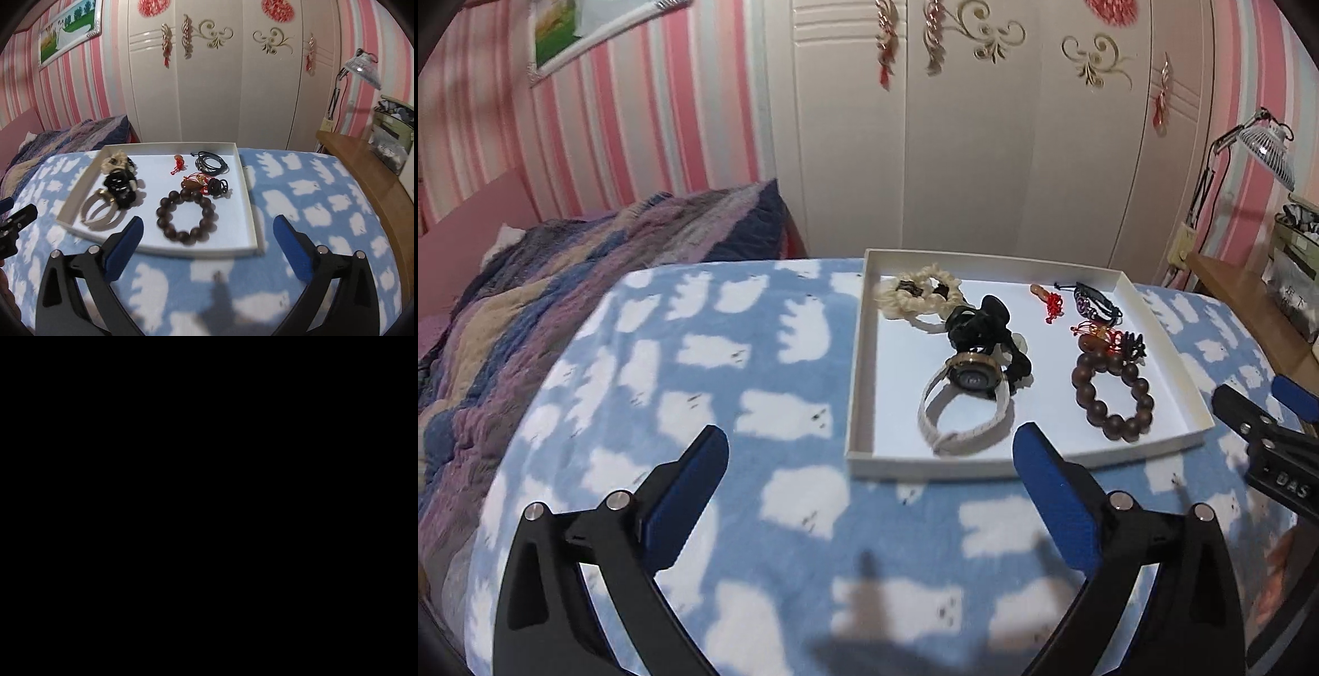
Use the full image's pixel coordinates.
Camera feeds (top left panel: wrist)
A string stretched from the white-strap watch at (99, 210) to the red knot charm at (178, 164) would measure 18.7 centimeters.
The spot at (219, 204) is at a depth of 26.2 centimeters.
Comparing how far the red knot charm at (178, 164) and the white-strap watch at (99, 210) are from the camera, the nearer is the white-strap watch.
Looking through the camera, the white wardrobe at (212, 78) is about 86.4 centimeters away.
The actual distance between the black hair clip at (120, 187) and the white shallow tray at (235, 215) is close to 20.3 centimeters.
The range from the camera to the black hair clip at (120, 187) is 25.1 centimeters.
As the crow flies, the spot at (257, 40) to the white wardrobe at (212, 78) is 39.3 centimeters.
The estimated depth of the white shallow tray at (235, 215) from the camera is 24.5 centimeters.
